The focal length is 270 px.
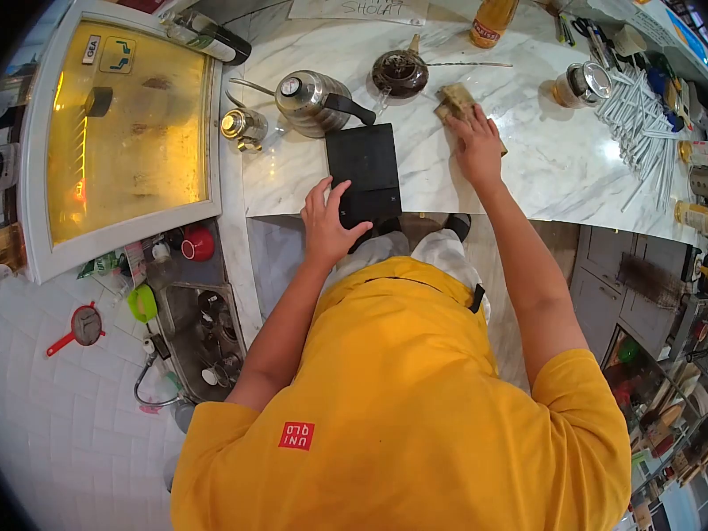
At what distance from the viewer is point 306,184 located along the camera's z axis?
55.2 centimetres

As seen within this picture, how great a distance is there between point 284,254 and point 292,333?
0.43 m

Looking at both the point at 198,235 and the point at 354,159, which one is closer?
the point at 354,159

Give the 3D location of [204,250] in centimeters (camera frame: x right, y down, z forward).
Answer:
(-38.3, -4.1, 62.1)

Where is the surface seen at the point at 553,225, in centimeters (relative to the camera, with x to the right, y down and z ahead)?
(107.0, -23.1, 117.1)

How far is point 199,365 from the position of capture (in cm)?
95.3

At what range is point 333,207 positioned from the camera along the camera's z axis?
18.65 inches

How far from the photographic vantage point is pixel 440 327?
312 mm

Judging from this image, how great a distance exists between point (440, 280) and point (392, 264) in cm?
9.7

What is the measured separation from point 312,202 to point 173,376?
1.00 m

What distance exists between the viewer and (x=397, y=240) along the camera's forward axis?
1182mm

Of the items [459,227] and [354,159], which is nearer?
[354,159]

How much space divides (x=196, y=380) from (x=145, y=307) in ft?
1.36

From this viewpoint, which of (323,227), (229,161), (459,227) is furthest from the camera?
(459,227)

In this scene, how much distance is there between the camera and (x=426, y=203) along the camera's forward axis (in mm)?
514

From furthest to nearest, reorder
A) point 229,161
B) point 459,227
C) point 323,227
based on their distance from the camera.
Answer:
point 459,227 > point 229,161 > point 323,227

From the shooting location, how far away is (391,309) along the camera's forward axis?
332 mm

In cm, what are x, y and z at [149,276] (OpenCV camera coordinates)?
(-63.6, 2.6, 66.9)

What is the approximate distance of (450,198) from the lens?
0.50 m

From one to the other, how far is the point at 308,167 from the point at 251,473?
0.53m

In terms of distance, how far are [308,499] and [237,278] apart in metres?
0.60

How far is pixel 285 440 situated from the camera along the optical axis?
0.18 m
